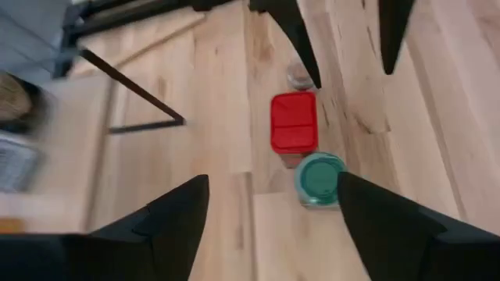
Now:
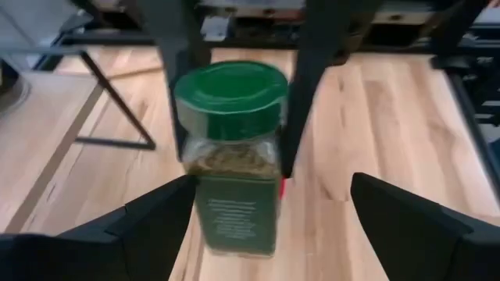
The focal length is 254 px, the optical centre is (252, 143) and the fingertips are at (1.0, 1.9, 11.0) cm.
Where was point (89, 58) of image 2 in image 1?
[93, 55]
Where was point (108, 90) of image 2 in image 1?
[121, 81]
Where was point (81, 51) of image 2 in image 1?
[86, 52]
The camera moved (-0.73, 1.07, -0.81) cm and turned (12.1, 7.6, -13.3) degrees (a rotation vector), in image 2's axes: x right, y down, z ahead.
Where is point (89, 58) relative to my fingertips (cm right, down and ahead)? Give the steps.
In image 1: (93, 55)
Lens distortion: small
With the camera's turn undone = (93, 55) rotated by (-12.1, -7.6, 13.3) degrees = (75, 68)
Shift in x = 75 - 89 = -14 px
Pixels from centre = 75 - 252 = -177 px
Depth = (focal length * move right - pixels from centre * move ahead) / shift = (254 * (-0.73) - (-177) * (-0.81)) / (-14) = (-185.42 - 143.37) / (-14) = -328.79 / (-14) = 23.5 cm
Right of the camera ≈ -15.3 cm
Down from the camera ≈ -7.9 cm
From the fingertips = (right, down, depth) - fingertips = (-15.3, -7.9, 23.5) - (1.0, 1.9, 11.0) = (-16.3, -9.8, 12.5) cm
If I closed now, would that point be between the fingertips? no
